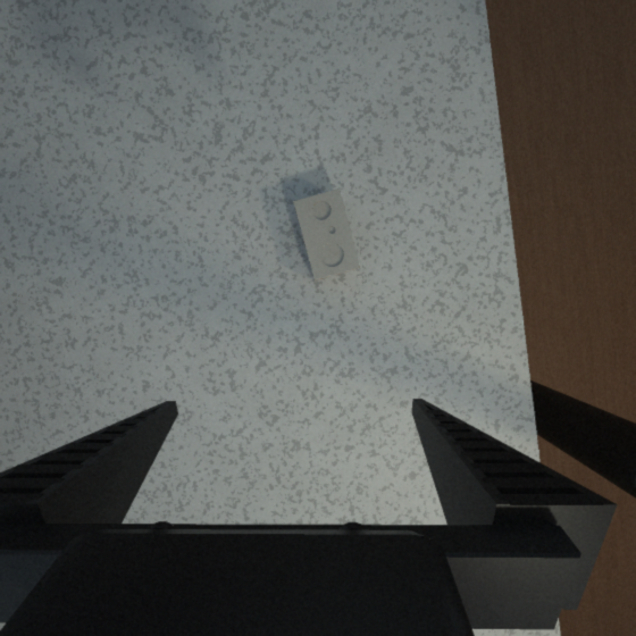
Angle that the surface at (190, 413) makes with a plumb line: 90 deg
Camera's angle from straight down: 5 deg
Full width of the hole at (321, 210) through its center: 2.0 centimetres
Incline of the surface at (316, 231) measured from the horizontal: 0 deg
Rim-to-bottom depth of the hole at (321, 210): 0.4 centimetres
